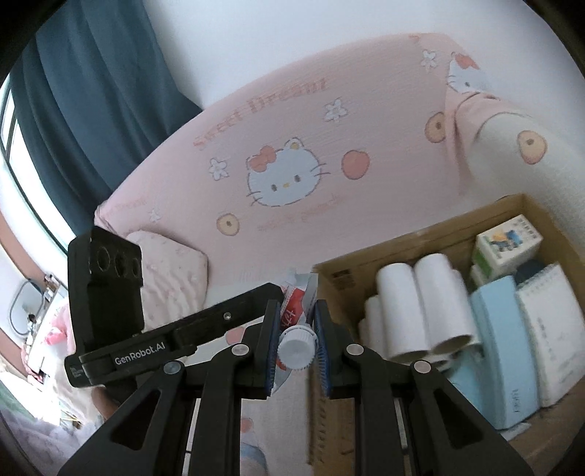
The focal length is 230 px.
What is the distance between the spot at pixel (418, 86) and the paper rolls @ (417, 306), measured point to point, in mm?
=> About 403 mm
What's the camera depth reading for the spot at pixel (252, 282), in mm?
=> About 530 mm
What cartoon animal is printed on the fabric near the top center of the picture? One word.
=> Cat
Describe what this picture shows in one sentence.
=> A black gripper holds a small tube-like item with a white cap beside an open cardboard box of white rolls and small packages, on a bed with pink Hello Kitty bedding.
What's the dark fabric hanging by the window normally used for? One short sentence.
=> It's a curtain, used to block light and give privacy.
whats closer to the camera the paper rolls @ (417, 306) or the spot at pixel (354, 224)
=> The paper rolls @ (417, 306)
